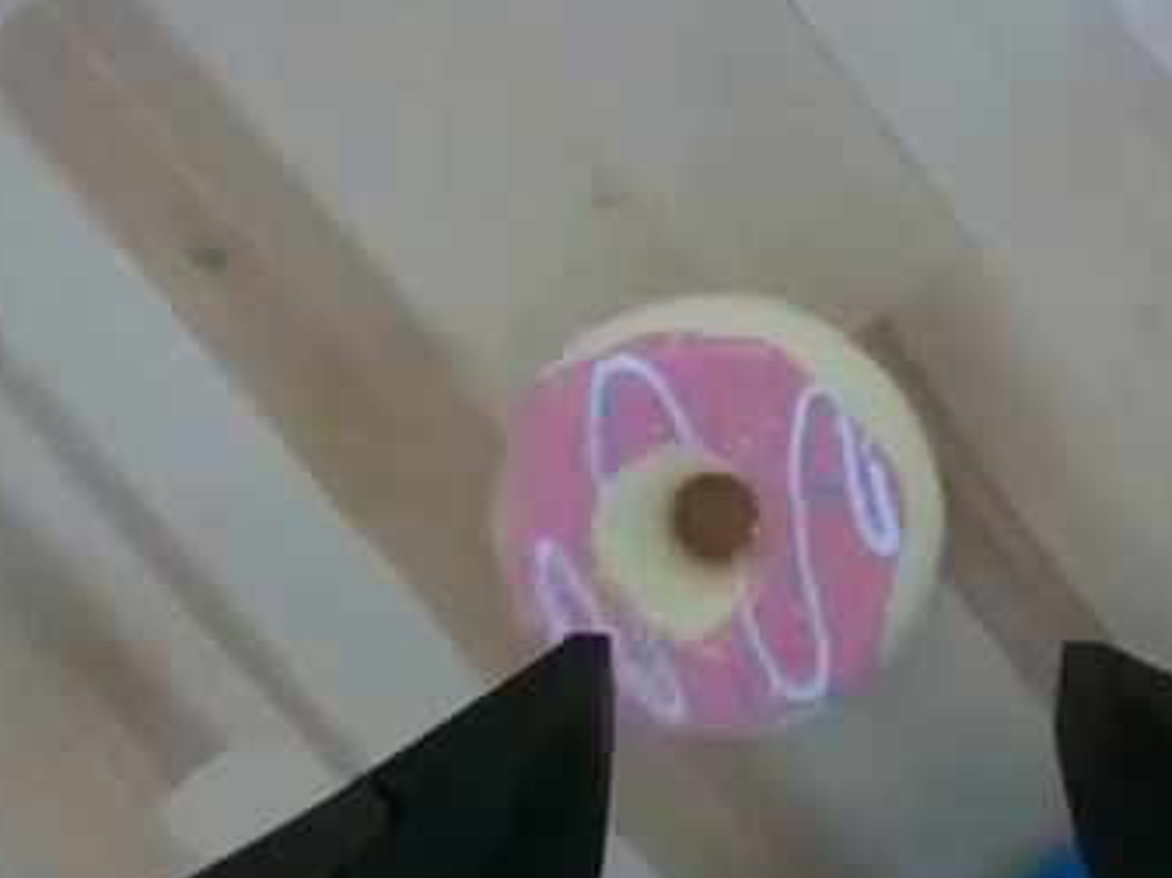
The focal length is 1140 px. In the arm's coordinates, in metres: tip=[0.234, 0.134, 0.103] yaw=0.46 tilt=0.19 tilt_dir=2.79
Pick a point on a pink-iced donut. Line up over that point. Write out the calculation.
Pink-iced donut: at (750, 638)
Going straight down, the gripper lands at: (864, 486)
Offset right in the image ~ -0.020 m
Offset up in the image ~ -0.029 m
Image right, in the arm's axes = (cos(yaw), sin(yaw)) = (cos(0.46), sin(0.46)) = (0.896, 0.444)
Image up, in the arm's axes = (-sin(yaw), cos(yaw)) = (-0.444, 0.896)
Move = offset right * image right + offset up * image up = -0.020 * (0.896, 0.444) + (-0.029) * (-0.444, 0.896) = (-0.005, -0.035) m
Goal = tip + move = (0.234, 0.134) + (-0.005, -0.035) = (0.229, 0.099) m
Length of the move = sqrt((-0.005)**2 + (-0.035)**2) = 0.035 m
Lined up before moving (within 0.02 m)? 0.035 >= 0.02, so no
